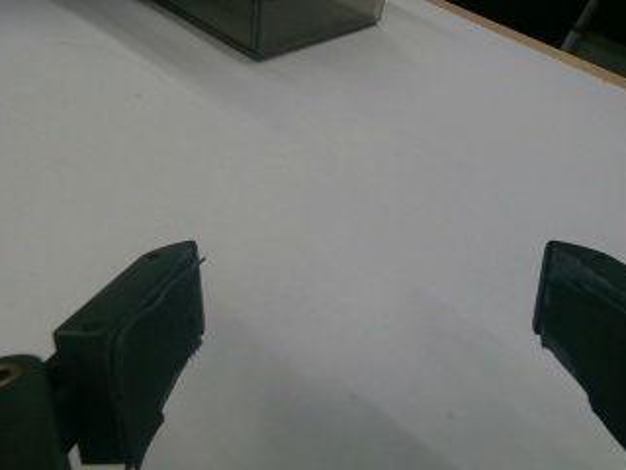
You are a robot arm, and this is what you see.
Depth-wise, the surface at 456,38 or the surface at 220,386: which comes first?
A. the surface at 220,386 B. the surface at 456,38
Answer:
A. the surface at 220,386
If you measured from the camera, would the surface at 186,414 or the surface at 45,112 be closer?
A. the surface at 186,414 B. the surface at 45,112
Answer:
A. the surface at 186,414
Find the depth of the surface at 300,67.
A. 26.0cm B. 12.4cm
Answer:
A. 26.0cm
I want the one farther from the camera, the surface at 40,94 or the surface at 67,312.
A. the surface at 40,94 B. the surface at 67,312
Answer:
A. the surface at 40,94
